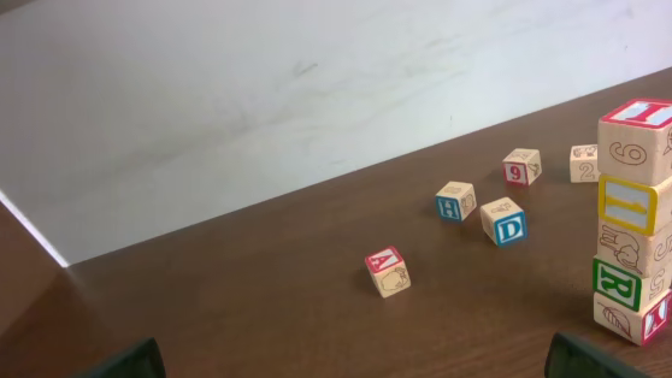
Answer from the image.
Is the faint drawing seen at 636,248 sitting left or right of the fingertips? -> It's right for the faint drawing seen at 636,248.
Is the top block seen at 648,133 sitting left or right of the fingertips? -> It's right for the top block seen at 648,133.
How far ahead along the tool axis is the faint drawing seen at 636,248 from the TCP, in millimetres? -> It's 113 mm.
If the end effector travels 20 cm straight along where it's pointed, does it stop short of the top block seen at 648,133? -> No.
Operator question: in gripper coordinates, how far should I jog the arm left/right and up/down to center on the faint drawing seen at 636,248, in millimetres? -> It's 154 mm to the right and 37 mm down.
